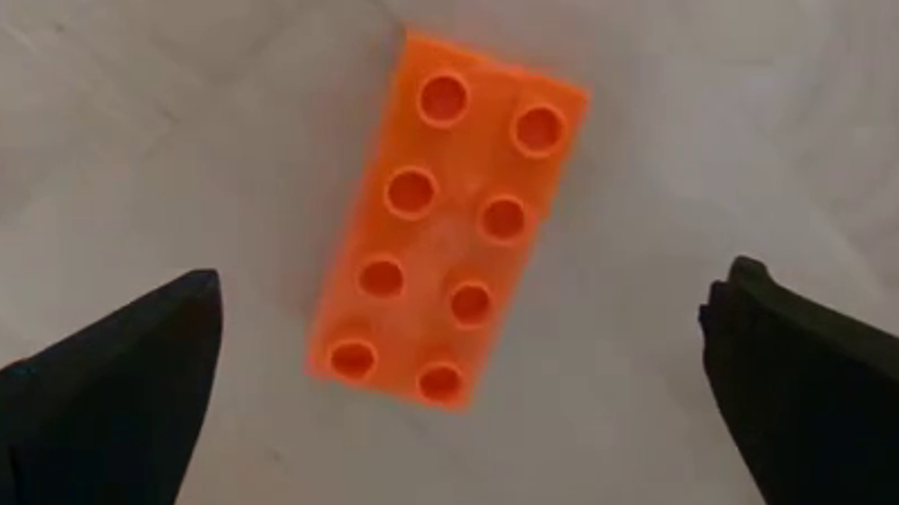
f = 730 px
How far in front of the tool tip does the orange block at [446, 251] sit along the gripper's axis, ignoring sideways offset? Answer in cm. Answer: 1.0 cm
